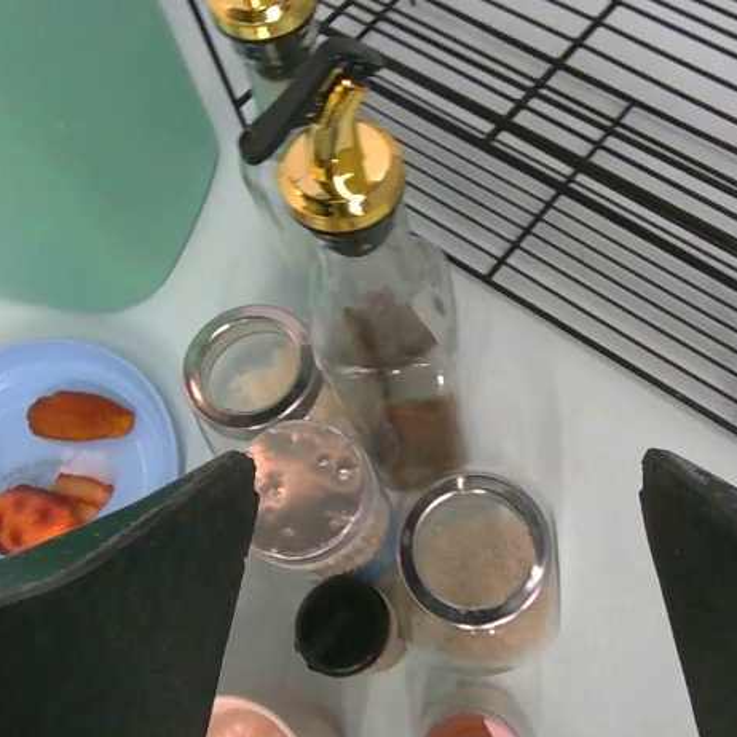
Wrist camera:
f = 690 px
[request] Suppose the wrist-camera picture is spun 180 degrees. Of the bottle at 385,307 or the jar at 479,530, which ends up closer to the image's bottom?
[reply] the bottle
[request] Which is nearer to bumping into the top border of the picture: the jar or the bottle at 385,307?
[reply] the bottle
